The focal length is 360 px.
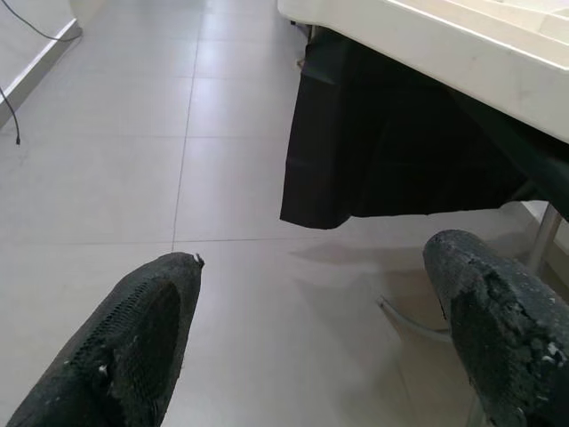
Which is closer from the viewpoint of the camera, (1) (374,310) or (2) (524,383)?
(2) (524,383)

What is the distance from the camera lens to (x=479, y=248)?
8.4cm

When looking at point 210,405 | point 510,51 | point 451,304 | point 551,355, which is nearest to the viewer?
point 551,355

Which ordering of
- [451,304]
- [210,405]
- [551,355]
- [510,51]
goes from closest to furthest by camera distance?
[551,355] → [451,304] → [510,51] → [210,405]

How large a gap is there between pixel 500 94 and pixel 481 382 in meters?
0.211

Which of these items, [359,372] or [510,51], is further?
[359,372]

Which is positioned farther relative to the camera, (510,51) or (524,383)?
(510,51)

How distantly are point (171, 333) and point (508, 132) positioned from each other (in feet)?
0.882

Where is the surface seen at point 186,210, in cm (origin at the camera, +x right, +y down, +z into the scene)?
(-29.9, 0.2, 109.8)

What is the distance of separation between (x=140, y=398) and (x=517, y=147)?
10.93 inches

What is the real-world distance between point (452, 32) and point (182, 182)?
1.061 meters

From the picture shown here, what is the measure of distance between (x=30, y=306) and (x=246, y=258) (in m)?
0.512

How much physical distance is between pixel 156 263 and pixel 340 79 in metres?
0.627

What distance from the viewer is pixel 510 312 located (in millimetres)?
66

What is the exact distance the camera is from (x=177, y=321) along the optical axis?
3.34 inches

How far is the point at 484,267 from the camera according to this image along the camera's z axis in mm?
76

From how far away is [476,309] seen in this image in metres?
0.075

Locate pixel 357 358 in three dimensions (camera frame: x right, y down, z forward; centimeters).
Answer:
(17.0, 34.4, 83.5)

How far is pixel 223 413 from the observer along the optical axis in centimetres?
72.6

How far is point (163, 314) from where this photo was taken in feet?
0.254

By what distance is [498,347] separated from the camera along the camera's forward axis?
68mm

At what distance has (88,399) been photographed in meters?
0.057

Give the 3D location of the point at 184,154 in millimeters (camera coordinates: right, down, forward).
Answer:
(-364, -201, 1312)
